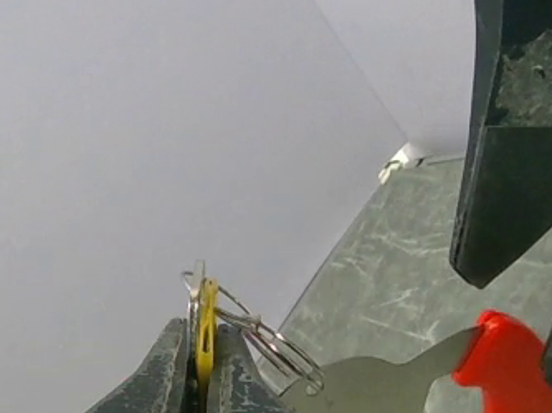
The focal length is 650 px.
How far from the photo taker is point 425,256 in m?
0.686

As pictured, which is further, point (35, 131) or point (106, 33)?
point (106, 33)

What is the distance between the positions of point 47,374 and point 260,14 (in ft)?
1.513

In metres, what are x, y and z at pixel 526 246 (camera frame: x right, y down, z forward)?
(0.075, 0.012, 0.197)

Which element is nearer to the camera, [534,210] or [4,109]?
[534,210]

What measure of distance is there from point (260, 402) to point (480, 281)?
0.401ft

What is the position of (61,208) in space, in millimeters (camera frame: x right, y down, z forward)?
(-205, 2, 611)

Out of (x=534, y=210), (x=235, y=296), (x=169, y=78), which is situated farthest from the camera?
(x=235, y=296)

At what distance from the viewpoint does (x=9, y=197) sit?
1.900ft

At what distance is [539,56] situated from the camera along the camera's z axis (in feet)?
0.572

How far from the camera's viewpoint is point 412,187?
80.7 cm

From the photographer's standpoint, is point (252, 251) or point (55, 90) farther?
point (252, 251)

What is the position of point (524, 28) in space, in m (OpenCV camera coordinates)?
(0.062, -0.044, 0.171)

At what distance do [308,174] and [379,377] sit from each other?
2.168 ft

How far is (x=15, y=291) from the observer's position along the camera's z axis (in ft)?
1.898

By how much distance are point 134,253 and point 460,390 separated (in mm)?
340

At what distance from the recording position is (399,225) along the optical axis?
0.761 meters

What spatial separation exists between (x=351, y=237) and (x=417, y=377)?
650mm

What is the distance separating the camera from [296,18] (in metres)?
0.797

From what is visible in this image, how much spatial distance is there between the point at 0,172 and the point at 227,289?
278 millimetres

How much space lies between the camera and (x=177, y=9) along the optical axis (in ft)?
2.288

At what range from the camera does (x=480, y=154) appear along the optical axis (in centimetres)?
18.2

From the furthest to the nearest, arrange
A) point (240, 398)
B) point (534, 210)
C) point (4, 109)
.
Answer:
1. point (4, 109)
2. point (534, 210)
3. point (240, 398)
